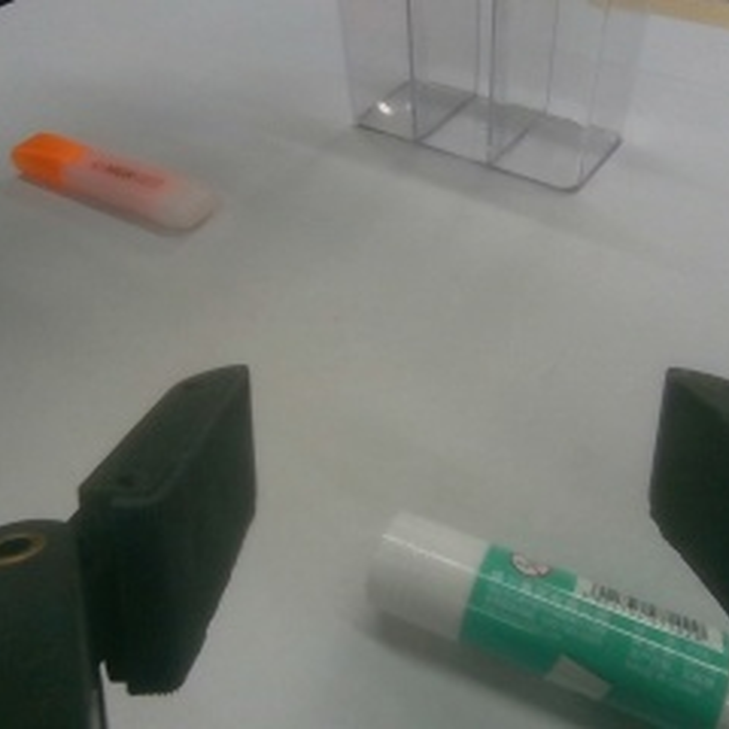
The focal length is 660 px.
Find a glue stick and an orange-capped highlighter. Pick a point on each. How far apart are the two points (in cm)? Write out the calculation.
Glue stick: pixel (612, 645), depth ≈ 14.3 cm
Orange-capped highlighter: pixel (101, 177), depth ≈ 30.7 cm
Gap across the image ≈ 23.6 cm
Depth gap = 30.7 − 14.3 = 16.4 cm
Distance = √(gap across the image² + depth gap²) = √(23.6² + 16.4²) = 28.7 cm
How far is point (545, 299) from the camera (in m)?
0.252
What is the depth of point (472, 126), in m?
0.300
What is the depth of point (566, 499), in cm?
19.6
